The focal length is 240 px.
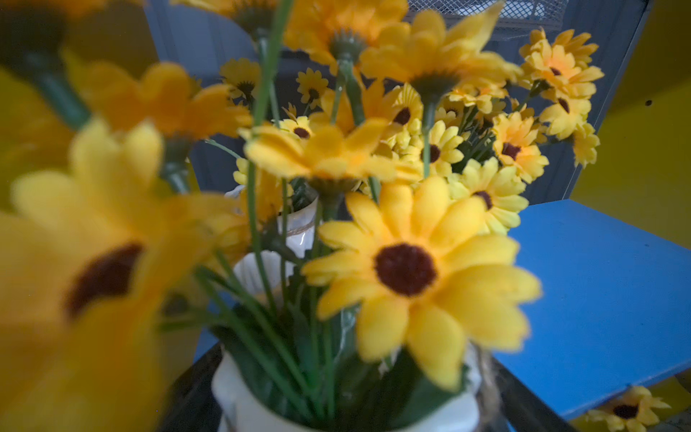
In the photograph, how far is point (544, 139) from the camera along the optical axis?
0.146m

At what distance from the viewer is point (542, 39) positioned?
0.445 feet

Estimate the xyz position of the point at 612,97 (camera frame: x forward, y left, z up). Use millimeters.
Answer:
(305, -337, 139)

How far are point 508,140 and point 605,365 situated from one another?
0.512 ft

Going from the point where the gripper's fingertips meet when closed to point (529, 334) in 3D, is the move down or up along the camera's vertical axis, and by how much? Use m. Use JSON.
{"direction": "down", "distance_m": 0.032}

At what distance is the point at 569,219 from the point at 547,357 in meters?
0.229

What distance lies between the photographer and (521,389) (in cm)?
6.7

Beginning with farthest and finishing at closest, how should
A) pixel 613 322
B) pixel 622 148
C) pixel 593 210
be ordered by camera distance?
pixel 593 210
pixel 622 148
pixel 613 322

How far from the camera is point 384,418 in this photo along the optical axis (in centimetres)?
6.1

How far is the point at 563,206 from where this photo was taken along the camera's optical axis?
1.112 ft

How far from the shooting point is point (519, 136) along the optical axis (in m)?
0.134

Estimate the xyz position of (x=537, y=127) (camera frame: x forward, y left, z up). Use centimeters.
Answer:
(13.5, -10.7, 4.6)

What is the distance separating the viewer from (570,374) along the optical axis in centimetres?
15.5

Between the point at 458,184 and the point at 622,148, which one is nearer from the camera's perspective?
the point at 458,184

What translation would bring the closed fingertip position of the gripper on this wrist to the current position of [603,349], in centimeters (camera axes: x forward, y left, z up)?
(7.3, -18.0, -3.7)

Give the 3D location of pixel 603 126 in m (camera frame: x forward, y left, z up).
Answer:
(0.317, -0.338, 0.109)

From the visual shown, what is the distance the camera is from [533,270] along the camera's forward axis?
23.4 cm

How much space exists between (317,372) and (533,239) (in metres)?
0.306

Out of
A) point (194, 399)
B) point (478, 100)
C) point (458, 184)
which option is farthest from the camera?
point (478, 100)

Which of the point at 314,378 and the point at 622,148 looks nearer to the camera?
the point at 314,378

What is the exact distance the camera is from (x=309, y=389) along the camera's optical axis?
67 mm

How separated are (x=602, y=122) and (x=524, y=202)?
343mm

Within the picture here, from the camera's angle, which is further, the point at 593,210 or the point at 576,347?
the point at 593,210

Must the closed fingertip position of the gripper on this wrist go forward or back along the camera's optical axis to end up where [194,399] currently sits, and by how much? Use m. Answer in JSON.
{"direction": "back", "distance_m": 0.034}

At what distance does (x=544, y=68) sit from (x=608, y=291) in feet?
0.676

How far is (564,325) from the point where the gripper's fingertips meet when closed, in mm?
191

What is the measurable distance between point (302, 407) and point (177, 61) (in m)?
0.393
